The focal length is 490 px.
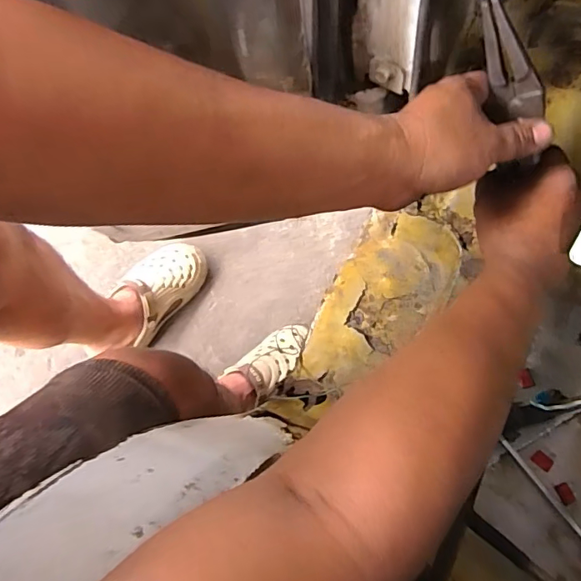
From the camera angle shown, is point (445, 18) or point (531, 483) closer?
point (445, 18)

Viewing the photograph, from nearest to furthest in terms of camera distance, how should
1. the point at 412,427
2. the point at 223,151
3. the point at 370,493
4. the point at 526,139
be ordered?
the point at 370,493, the point at 412,427, the point at 223,151, the point at 526,139

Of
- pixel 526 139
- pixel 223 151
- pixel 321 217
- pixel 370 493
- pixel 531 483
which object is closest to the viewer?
pixel 370 493

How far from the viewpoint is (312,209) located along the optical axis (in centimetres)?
31.8

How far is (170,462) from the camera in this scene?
1.113 feet

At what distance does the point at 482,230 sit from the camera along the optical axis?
1.286 ft

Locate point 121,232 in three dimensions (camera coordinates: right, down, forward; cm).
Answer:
(-18.6, -6.4, 60.4)

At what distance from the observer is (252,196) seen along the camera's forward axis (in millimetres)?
296

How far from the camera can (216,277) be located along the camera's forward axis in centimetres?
109.6

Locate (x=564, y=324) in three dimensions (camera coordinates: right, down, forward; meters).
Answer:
(0.286, 0.036, 0.469)

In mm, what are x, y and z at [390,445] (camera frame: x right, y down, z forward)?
(50, 76, 230)

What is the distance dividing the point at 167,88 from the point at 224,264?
853 mm

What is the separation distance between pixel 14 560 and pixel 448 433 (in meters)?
0.22

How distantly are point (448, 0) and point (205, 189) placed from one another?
24.7 cm

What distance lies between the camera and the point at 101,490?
0.966 ft

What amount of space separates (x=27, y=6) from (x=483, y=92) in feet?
0.95

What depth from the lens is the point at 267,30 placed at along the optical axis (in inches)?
14.16

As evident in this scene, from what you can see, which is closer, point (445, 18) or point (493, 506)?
point (445, 18)

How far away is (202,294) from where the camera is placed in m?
1.08

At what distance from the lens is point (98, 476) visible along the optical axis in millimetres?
305

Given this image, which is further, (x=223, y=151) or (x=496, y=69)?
(x=496, y=69)

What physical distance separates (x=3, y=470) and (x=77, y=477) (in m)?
0.12

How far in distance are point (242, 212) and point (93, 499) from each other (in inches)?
7.26
